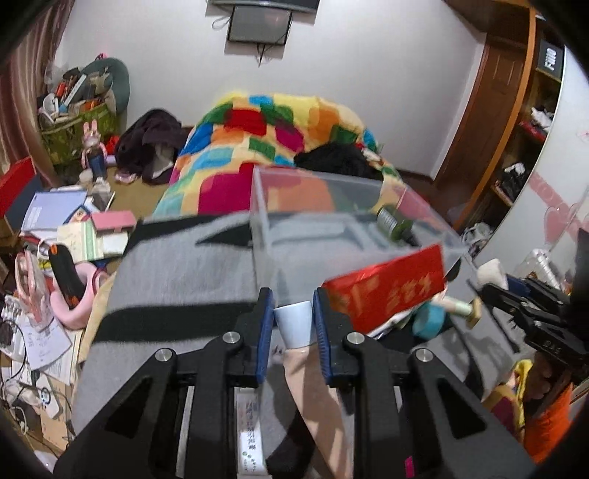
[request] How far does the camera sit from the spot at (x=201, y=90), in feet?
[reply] ~4.2 feet
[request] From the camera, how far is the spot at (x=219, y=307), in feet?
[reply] ~0.6 feet
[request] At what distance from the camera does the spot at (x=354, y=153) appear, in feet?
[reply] ~2.7 feet
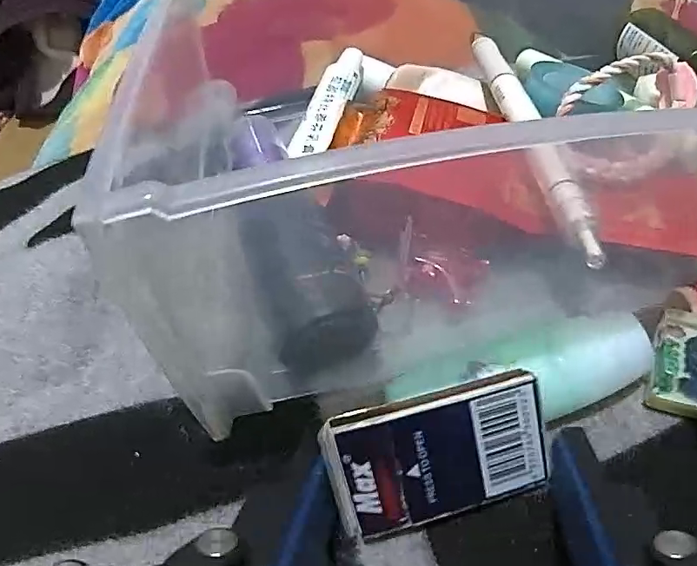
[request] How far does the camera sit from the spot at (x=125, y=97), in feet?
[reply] ~0.3 feet
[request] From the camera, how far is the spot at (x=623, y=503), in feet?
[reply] ~0.3 feet
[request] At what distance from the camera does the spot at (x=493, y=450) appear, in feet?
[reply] ~0.4 feet
